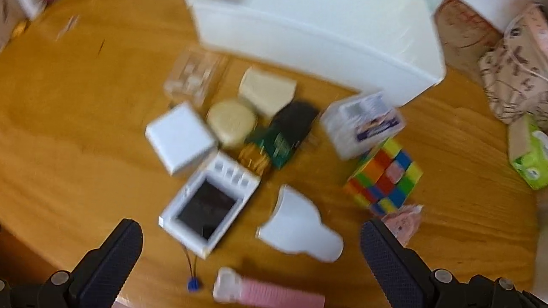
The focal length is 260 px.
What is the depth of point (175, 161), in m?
0.23
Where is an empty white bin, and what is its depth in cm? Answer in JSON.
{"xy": [316, 1], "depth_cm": 36.4}
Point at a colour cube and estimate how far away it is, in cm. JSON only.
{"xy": [384, 176], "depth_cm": 21.5}
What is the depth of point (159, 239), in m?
0.23
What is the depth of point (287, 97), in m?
0.27
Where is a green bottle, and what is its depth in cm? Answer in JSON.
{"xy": [270, 147], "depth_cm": 23.0}
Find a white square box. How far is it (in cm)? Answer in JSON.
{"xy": [179, 136], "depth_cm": 24.2}
